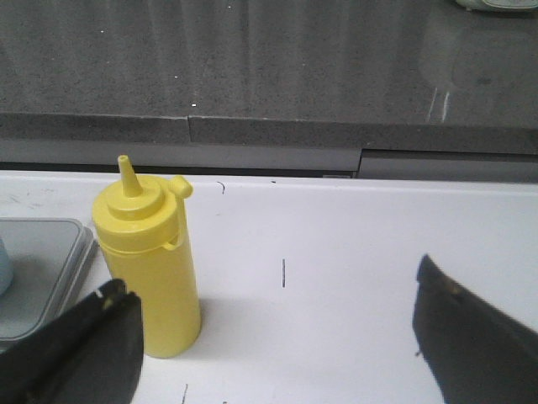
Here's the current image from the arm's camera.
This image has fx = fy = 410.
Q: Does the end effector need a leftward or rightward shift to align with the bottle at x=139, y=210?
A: Pretty sure it's left.
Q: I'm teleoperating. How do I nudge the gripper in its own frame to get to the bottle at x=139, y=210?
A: You'd move 8.7 centimeters left, 3.5 centimeters down and 15.0 centimeters forward.
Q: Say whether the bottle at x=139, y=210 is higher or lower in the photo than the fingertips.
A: In the photo, the bottle at x=139, y=210 appears higher than the fingertips.
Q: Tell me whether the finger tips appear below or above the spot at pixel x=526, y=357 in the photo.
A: In the photo, the finger tips are above the spot at pixel x=526, y=357.
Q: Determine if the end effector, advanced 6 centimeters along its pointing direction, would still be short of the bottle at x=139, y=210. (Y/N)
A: Y
